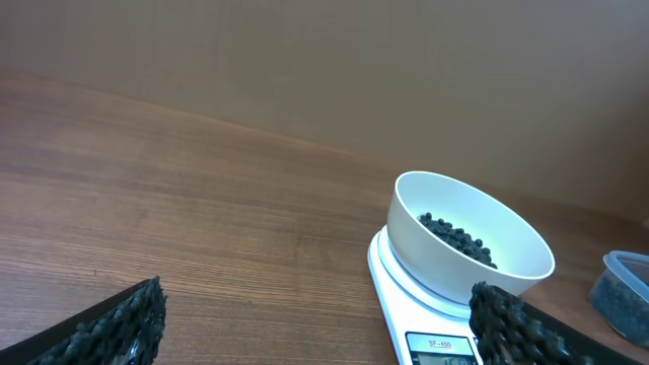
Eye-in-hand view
Q1. How far laterally do the gripper fingers have to travel to be aligned with the bowl seen at x=431, y=193?
A1. With respect to the gripper tips, the lateral displacement of the bowl seen at x=431, y=193 is 13.1 cm right.

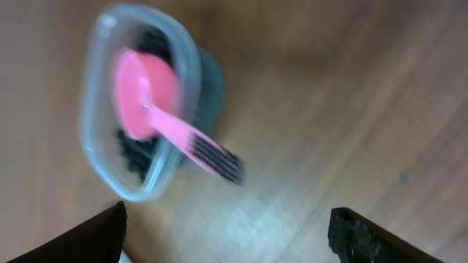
Q2. How far laterally do the gripper fingers have to travel to be aligned with the pink scoop seen at x=145, y=77?
A2. With respect to the gripper tips, the lateral displacement of the pink scoop seen at x=145, y=77 is 6.8 cm left.

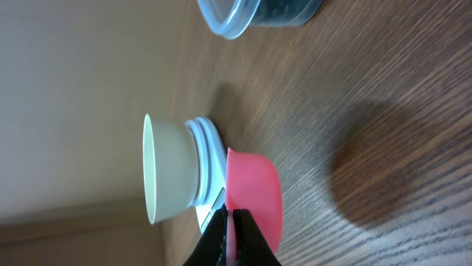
Q3. How far laterally do the gripper fingers have to travel to be aligned with the pink scoop?
A3. With respect to the gripper tips, the lateral displacement of the pink scoop is 1.1 cm right.

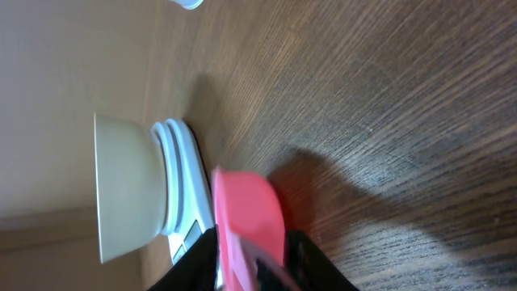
Q4. How far laterally do the gripper fingers have to travel to be aligned with the white bowl seen at x=132, y=186?
A4. With respect to the gripper tips, the lateral displacement of the white bowl seen at x=132, y=186 is 11.8 cm left.

